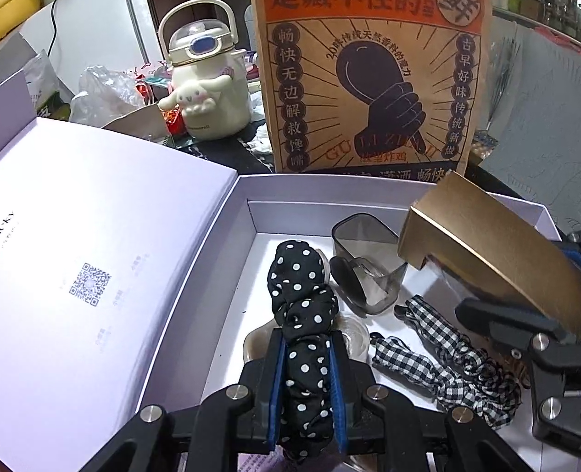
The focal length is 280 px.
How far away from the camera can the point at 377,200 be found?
0.18 m

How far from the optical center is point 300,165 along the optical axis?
0.606 ft

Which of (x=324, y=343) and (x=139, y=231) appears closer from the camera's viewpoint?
(x=324, y=343)

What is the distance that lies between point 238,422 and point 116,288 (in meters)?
0.09

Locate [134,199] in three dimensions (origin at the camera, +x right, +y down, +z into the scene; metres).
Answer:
(-0.092, -0.023, 0.148)

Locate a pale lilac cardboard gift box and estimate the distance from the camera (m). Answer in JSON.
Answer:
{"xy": [396, 190], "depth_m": 0.168}

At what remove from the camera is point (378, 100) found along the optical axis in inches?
6.11

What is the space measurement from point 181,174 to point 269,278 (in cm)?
9.1

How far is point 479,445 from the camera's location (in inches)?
1.75

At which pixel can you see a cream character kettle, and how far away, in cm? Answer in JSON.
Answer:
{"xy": [206, 88], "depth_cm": 27.9}

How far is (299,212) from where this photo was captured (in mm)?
199

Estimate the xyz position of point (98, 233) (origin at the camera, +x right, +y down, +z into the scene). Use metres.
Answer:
(-0.105, -0.004, 0.128)

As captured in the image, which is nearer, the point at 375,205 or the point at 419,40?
the point at 419,40

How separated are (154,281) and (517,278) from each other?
6.37 inches

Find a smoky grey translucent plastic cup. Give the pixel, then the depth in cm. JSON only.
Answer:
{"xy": [366, 249], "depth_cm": 14.5}

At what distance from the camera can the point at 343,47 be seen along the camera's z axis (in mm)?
133

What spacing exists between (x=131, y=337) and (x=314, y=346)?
0.269ft

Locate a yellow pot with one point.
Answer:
(2,10)

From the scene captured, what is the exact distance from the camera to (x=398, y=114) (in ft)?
0.53

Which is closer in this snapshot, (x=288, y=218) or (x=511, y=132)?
(x=288, y=218)

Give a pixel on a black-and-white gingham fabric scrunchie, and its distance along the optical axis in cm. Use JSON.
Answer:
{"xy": [446, 359], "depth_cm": 12.4}

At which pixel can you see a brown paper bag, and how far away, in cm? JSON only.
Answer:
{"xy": [369, 65], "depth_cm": 14.0}

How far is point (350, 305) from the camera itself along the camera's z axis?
16.6 cm
